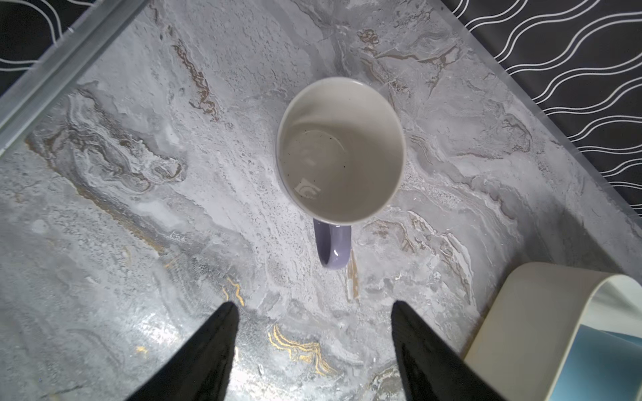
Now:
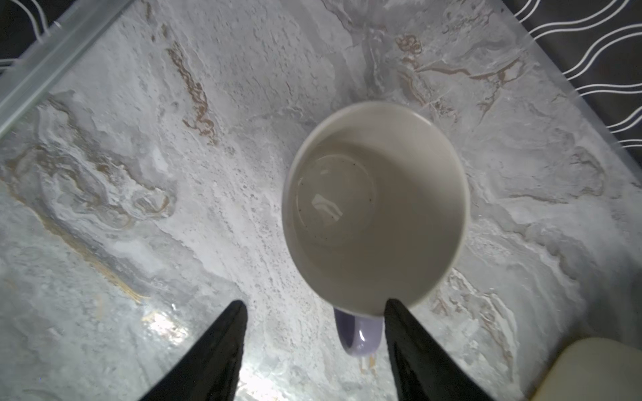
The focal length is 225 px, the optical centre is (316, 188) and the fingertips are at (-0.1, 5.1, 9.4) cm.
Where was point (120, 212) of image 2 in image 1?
[141, 178]
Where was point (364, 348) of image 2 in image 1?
[338, 261]
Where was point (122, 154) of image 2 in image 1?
[140, 131]
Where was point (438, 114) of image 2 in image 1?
[395, 91]
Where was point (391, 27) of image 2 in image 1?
[353, 23]
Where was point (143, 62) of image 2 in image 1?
[154, 57]
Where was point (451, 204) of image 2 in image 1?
[394, 152]
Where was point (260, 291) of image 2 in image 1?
[261, 239]
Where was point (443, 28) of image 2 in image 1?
[395, 23]
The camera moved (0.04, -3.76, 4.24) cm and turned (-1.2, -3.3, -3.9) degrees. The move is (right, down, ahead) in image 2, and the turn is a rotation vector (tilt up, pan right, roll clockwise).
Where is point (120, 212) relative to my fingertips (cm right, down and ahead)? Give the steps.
Same point in image 1: (141, 178)
Lens distortion: small
Without the rotation = (141, 178) rotated by (1.2, 3.3, 3.9) degrees = (162, 163)
Disparity in y = 163 − 212 = -49 px
Pixels from centre = 163 − 188 = -25 px
Depth = (focal length × move down − pixels from centre × move ahead) / disparity = (225 × (-3.76) − (-25) × 4.24) / (-49) = (-846 − (-106)) / (-49) = -740 / (-49) = 15.1 cm
Right of the camera = (x − centre x) × depth / focal length = (120 − 316) × 15.1 / 225 = -13.2 cm
Down from the camera = (y − centre y) × depth / focal length = (212 − 188) × 15.1 / 225 = 1.6 cm
From the fingertips = (right, down, depth) − fingertips = (-13.2, 1.6, 15.1) − (-0.1, 5.1, 9.4) = (-13.1, -3.5, 5.7) cm
Between the fingers? no
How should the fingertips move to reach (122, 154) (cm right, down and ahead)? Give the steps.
Same point in image 1: (140, 131)
Lens distortion: small
Without the rotation = (140, 131) rotated by (1.2, 3.3, 3.9) degrees = (163, 117)
Disparity in x = 163 − 122 = 41 px
Pixels from centre = 163 − 316 = -153 px
Depth = (focal length × move right − pixels from centre × move ahead) / disparity = (225 × 0.04 − (-153) × 4.24) / 41 = (9 − (-648.72)) / 41 = 657.72 / 41 = 16.0 cm
Right of the camera ≈ -13.8 cm
Down from the camera ≈ -2.2 cm
From the fingertips = (right, down, depth) − fingertips = (-13.8, -2.2, 16.0) − (-0.1, 5.1, 9.4) = (-13.7, -7.3, 6.6) cm
Between the fingers? no
